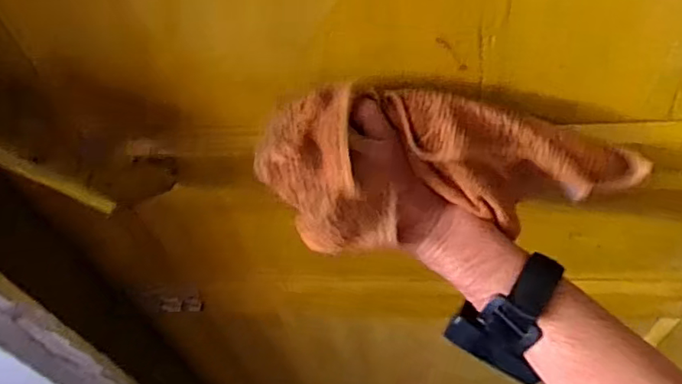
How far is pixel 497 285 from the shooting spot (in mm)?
365

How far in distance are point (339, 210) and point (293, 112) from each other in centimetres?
6.7

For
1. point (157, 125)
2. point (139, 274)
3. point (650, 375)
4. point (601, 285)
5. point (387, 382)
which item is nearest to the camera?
point (650, 375)

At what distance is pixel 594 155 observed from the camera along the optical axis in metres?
0.378

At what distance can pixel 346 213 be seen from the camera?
0.363 meters

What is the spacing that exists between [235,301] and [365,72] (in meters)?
0.384

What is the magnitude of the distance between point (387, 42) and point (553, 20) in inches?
3.79

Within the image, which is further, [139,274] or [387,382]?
[387,382]

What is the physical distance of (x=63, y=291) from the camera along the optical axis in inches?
30.48

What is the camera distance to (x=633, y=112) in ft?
1.274

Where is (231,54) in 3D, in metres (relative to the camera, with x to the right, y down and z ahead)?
(-0.070, -0.088, 0.370)

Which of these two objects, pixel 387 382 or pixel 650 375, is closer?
pixel 650 375

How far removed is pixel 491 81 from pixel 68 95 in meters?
0.291

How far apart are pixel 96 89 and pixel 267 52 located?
0.428 ft

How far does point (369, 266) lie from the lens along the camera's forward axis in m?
0.598

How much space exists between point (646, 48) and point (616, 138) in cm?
7.3

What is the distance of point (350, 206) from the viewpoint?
361 millimetres

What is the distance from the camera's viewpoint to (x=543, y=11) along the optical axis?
1.073 ft

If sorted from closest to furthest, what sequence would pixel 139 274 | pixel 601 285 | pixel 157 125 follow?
pixel 157 125 → pixel 601 285 → pixel 139 274

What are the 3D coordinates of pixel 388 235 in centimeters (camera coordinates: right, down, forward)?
(3.1, 2.8, 37.6)

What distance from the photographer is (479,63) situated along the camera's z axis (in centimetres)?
36.3

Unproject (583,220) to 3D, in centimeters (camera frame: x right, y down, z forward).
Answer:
(21.1, 2.5, 50.3)

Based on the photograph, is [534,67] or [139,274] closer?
[534,67]
